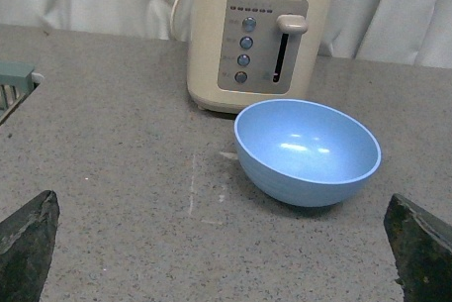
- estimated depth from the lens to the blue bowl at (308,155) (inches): 16.8
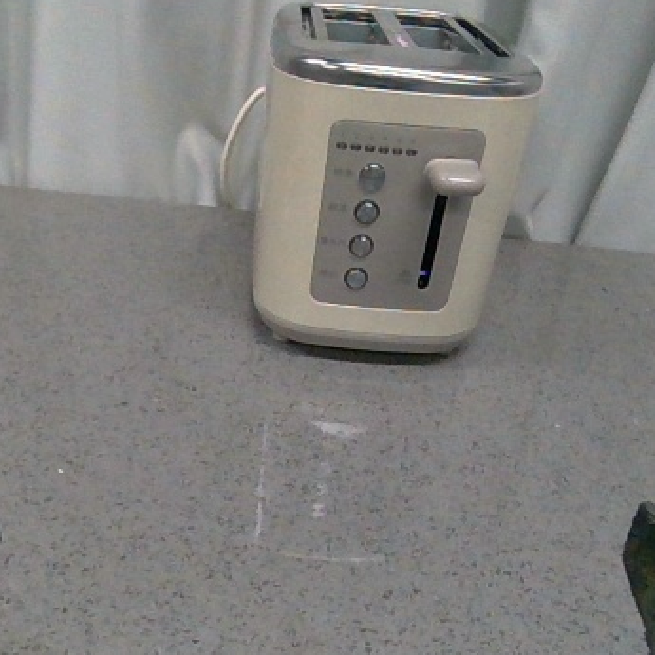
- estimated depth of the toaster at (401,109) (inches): 15.8
